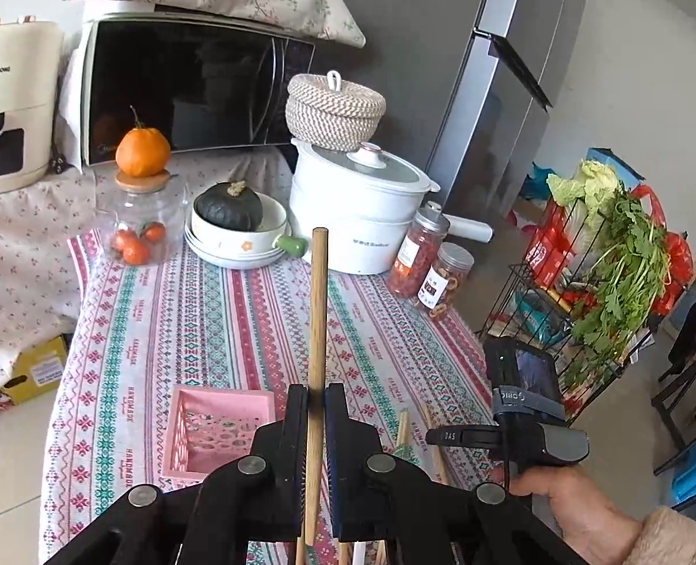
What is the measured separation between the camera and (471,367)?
0.502m

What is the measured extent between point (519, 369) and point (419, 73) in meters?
0.689

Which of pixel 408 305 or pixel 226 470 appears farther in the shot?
pixel 408 305

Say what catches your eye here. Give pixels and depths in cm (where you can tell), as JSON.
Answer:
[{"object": "squash", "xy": [228, 207], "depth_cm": 48.3}, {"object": "wooden chopstick", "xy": [318, 319], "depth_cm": 12.8}, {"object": "glass jar", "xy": [138, 221]}, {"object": "white pot", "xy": [357, 204], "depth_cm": 51.3}, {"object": "pink perforated basket", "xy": [219, 428], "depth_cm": 26.4}]

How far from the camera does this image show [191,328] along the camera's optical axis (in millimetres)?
404

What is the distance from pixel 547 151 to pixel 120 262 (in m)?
3.125

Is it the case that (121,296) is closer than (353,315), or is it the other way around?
(121,296)

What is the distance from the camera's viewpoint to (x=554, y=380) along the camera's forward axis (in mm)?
292

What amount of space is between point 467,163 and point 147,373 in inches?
28.97

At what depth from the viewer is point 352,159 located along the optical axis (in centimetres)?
56.0

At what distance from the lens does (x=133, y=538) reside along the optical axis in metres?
0.045

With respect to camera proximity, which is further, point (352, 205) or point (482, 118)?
point (482, 118)

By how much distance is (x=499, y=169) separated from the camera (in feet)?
3.195

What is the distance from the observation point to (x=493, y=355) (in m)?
0.290

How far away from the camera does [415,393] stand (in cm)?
43.3

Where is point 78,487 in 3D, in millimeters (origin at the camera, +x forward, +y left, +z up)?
(202, 233, -177)

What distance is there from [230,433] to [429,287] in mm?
382

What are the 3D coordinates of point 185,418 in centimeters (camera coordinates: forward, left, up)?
(24.4, 12.7, -10.7)
